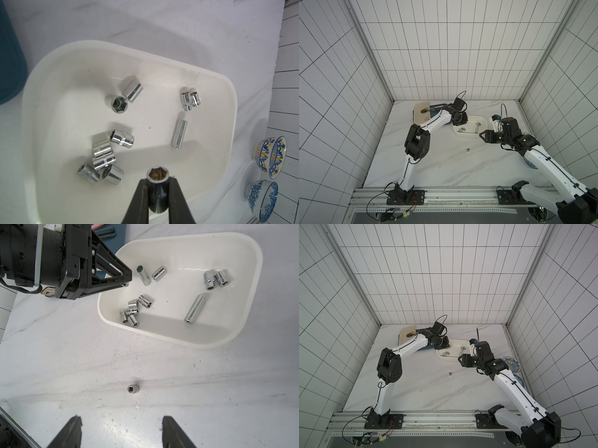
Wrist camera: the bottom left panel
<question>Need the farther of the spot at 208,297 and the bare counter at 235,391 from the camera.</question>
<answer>spot at 208,297</answer>
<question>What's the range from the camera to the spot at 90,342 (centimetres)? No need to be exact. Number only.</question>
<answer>36</answer>
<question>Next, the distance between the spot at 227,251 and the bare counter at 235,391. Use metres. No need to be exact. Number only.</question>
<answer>0.20</answer>
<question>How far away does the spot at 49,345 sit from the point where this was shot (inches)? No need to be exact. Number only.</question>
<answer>16</answer>
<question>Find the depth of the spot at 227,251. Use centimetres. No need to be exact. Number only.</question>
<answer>26</answer>
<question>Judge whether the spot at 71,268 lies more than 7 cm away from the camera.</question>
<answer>yes</answer>
